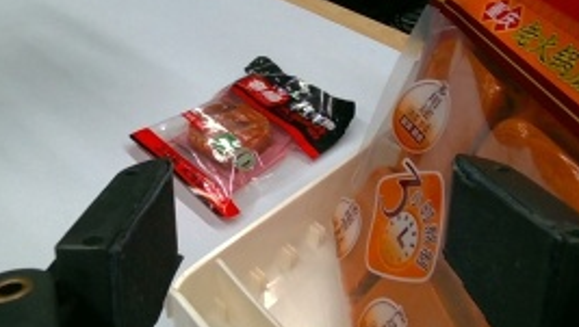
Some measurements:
From this vantage point, how far off is the white tray near column 248, row 302? Answer: 218 mm
What's the distance from my viewpoint to the point at column 215, row 187? Answer: 323 mm
I want to know how far the white tray near column 248, row 302 is from the point at column 515, row 308. Answer: 156 mm
